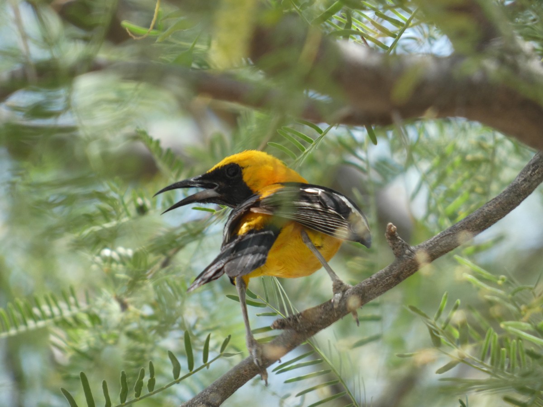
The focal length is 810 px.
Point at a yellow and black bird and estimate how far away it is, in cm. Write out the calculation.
Pixel: (272, 225)
Opposite edges: (179, 181), (368, 246)
Size in pixels = sqrt((368 - 179)**2 + (246 - 181)**2) = 200 px
Real size ~ 6.8 cm
Distance = focal length * real size / size in pixels = 810 * 6.8 / 200 = 27.5 cm
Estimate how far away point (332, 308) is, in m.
0.24
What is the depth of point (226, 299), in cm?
35.1
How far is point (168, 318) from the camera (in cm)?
28.6
